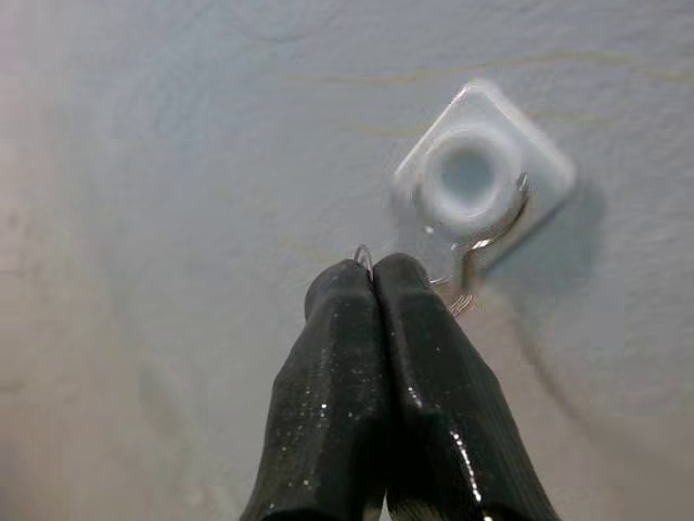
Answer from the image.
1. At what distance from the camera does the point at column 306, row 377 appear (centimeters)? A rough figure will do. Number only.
6
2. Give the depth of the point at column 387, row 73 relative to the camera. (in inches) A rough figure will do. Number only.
6
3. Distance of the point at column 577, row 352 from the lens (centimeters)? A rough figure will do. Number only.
13
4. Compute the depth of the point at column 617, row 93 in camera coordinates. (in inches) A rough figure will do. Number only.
4
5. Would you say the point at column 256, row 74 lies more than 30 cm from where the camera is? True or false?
False
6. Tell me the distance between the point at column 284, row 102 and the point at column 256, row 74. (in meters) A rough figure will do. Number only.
0.02
